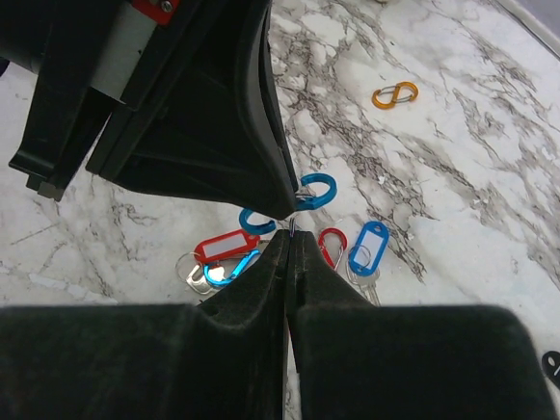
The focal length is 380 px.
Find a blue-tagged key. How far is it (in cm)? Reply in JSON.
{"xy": [367, 251], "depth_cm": 29.1}
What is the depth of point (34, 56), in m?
0.093
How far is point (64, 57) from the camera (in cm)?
8.4
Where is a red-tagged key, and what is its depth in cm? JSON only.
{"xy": [236, 242], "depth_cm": 28.0}
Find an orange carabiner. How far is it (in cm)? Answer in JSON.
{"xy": [395, 90], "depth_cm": 38.2}
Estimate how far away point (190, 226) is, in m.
0.285
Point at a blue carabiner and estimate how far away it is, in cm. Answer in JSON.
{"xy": [206, 268], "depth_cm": 26.7}
